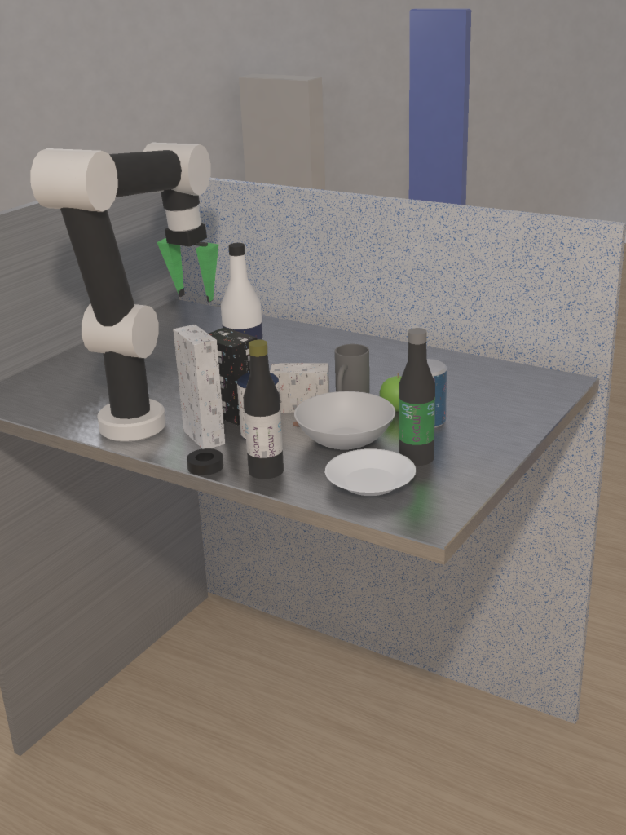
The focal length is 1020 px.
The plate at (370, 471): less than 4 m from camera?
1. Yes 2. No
1. Yes
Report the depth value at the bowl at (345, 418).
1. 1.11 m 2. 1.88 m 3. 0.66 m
2. 1.88 m
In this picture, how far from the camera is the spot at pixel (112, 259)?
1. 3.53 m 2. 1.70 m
2. 1.70 m
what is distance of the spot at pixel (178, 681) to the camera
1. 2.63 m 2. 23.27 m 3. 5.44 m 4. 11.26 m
1. 2.63 m
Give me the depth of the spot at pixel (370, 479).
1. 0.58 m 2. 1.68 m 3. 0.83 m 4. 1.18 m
2. 1.68 m
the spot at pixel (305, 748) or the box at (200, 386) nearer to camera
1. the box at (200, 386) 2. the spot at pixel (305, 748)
1. the box at (200, 386)
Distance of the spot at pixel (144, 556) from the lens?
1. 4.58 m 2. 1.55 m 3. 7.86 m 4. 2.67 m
4. 2.67 m
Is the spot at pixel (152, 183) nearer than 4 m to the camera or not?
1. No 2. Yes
2. Yes
